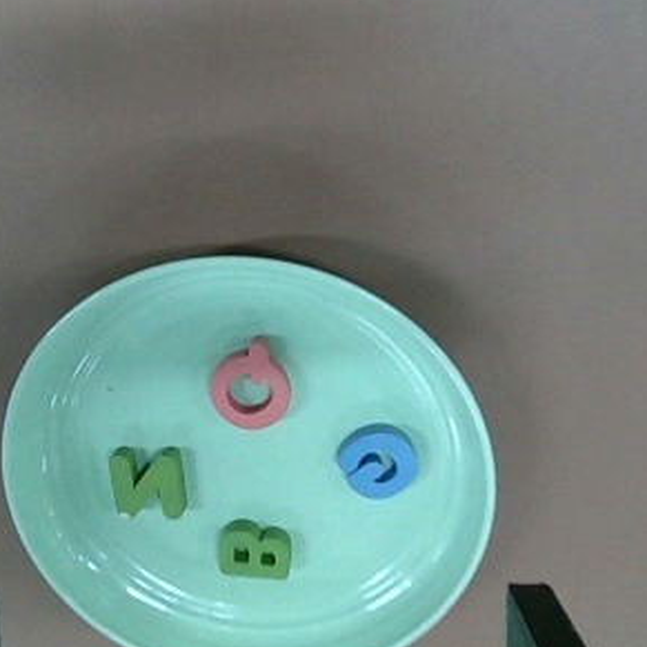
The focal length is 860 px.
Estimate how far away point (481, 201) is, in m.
0.323
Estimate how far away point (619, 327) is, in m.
0.335
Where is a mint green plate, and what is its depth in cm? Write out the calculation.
Position in the image: (118, 374)
Edge pixels: (5, 470), (492, 470)
Size in pixels = 492 - 5 = 487 px
True size: about 19.6 cm
Distance from the camera = focal length * true size / size in pixels = 860 * 19.6 / 487 = 34.6 cm
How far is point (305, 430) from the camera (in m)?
0.357
